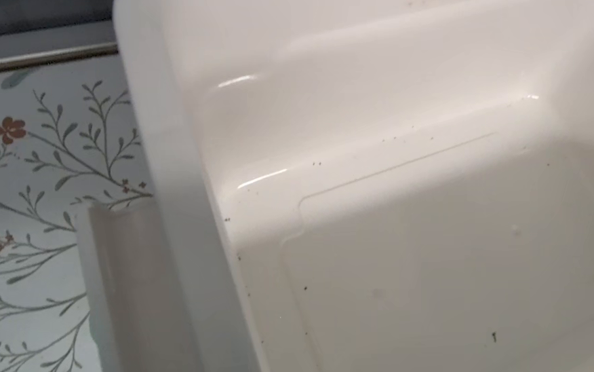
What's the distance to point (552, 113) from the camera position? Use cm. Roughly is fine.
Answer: 35 cm
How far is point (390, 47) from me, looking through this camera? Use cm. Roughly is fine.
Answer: 23 cm
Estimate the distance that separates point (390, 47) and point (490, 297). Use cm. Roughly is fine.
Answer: 17 cm
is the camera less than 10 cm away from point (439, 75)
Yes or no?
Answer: no
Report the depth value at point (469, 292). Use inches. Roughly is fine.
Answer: 12 in
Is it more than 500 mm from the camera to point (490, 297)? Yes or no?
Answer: no
